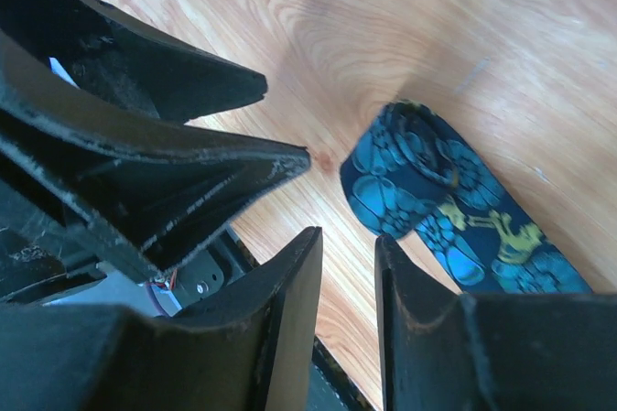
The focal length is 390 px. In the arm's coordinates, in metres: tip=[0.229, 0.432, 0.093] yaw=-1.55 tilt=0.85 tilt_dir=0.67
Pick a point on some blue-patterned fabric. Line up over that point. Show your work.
Blue-patterned fabric: pixel (421, 186)
Where the gripper would land: (390, 215)
Error right in the image ≈ 0.013 m
Error up in the image ≈ 0.015 m
Image right, in the arm's axes = (cos(yaw), sin(yaw)) = (cos(-1.55), sin(-1.55)) = (0.021, -1.000)
Image up, in the arm's axes = (-sin(yaw), cos(yaw)) = (1.000, 0.021)
Move = error right × image right + error up × image up = 0.013 × (0.021, -1.000) + 0.015 × (1.000, 0.021) = (0.015, -0.013) m
Goal = tip + move = (0.229, 0.432) + (0.015, -0.013) = (0.244, 0.419) m
Length of the move = √(0.015² + (-0.013)²) = 0.01985 m
Lined up before the move (within 0.02 m)? 0.01985 < 0.02, so yes
